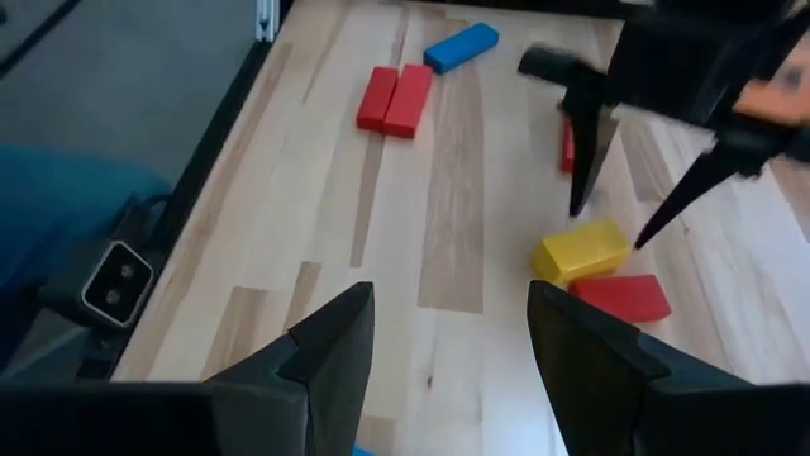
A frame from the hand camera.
> How far ahead along the tool axis is the yellow block at (x=580, y=253) from the TCP, in cm? Answer in a sentence.
To be level with the yellow block at (x=580, y=253), the gripper must still advance 16.1 cm.
> In the approach direction, what's the distance between the fingertips and the red block at (x=409, y=100), in cm? Answer in a sentence.
Along the gripper's pointing direction, the red block at (x=409, y=100) lies ahead of the fingertips by 30.5 cm.
> How far to the left or right of where the gripper is pointing is the yellow block at (x=580, y=253), in cm? Answer in a sentence.
In the left-right direction, the yellow block at (x=580, y=253) is displaced from the claw by 10.5 cm to the right.
